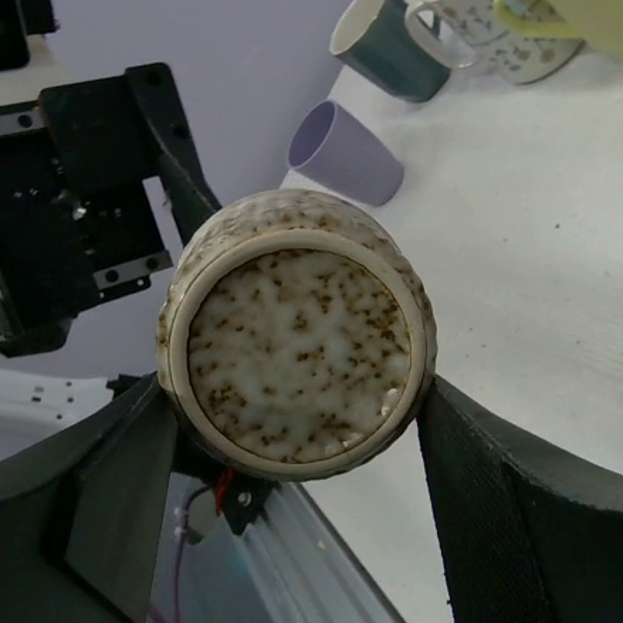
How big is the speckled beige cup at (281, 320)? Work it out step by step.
Actual size: about 6.5 cm
Edges: (208, 220), (377, 453)
Size in the image = sqrt((377 - 208)^2 + (453 - 220)^2) = 288 px
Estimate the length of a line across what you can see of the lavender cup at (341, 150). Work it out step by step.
Actual size: about 12.0 cm
Edges: (300, 127), (399, 184)
Size in the image = sqrt((399 - 300)^2 + (184 - 127)^2) = 114 px
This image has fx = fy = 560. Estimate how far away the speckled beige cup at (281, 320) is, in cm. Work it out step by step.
Distance = focal length * actual size / size in the image = 560 * 6.5 / 288 = 12.6 cm
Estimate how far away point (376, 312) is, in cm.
12.1
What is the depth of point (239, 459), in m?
0.12
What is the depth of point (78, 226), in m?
0.25
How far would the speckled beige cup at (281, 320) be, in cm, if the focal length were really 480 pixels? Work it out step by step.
Distance = focal length * actual size / size in the image = 480 * 6.5 / 288 = 10.8 cm
